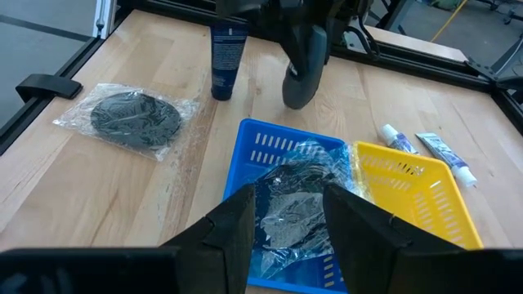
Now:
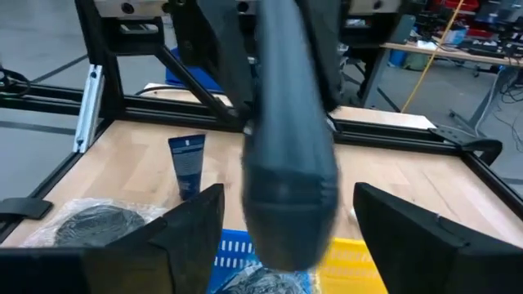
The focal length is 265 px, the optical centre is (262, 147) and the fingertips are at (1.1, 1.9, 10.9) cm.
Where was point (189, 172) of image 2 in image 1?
[226, 67]
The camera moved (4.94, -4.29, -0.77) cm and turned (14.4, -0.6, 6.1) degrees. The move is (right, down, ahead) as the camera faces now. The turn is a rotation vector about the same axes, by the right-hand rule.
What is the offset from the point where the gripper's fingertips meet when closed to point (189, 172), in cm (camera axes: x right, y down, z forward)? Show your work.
In image 1: (226, 67)
Lens distortion: small
Without the rotation = (226, 67) rotated by (-14.4, 0.6, -6.1) degrees = (226, 140)
Shift in x = 226 - 189 = 37 px
Pixels from centre = 226 - 262 = -36 px
Depth = (focal length × move right - pixels from centre × move ahead) / shift = (265 × 4.94 - (-36) × (-0.77)) / 37 = (1309.1 - 27.72) / 37 = 1281.38 / 37 = 34.6 cm
Right of the camera = (x - centre x) × depth / focal length = (189 - 262) × 34.6 / 265 = -9.5 cm
Down from the camera = (y - centre y) × depth / focal length = (172 - 147) × 34.6 / 265 = 3.3 cm
From the fingertips = (right, down, depth) - fingertips = (-9.5, 3.3, 34.6) - (1.1, 1.9, 10.9) = (-10.6, 1.4, 23.7) cm
If I closed now, would that point be between the fingertips? no
